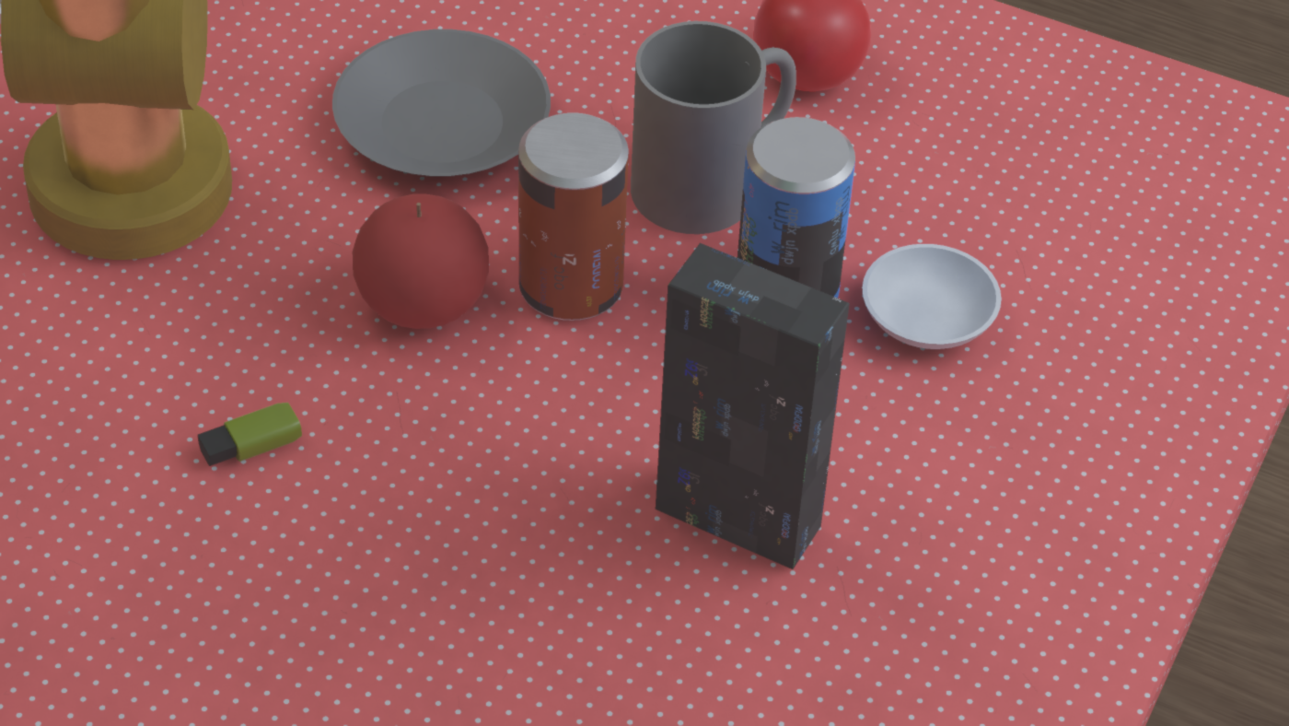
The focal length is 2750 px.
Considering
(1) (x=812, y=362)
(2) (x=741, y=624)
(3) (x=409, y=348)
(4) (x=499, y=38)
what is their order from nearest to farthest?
(1) (x=812, y=362), (2) (x=741, y=624), (3) (x=409, y=348), (4) (x=499, y=38)

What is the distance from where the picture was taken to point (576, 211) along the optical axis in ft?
5.39

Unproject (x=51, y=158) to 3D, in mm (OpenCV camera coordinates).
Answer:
(-378, -131, 1753)

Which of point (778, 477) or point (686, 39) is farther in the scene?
point (686, 39)

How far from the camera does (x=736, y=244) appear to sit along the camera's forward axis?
69.68 inches

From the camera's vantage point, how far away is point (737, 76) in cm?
176.7

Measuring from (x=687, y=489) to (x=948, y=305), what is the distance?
0.25 m

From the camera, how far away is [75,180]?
1.74 metres

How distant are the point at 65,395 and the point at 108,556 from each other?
129mm

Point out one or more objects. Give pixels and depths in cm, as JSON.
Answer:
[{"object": "plate", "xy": [440, 101], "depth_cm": 184.7}, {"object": "mug", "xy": [699, 139], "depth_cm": 171.4}]

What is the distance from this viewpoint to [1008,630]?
156.7 centimetres

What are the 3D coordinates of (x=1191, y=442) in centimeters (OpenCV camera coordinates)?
(33.2, 4.8, 166.8)

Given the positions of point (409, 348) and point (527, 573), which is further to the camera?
point (409, 348)

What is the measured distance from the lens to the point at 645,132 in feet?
5.68

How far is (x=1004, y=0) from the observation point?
10.020 feet

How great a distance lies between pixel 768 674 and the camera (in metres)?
1.54

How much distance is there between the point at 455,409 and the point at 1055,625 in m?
0.38

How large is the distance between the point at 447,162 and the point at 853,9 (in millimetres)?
289
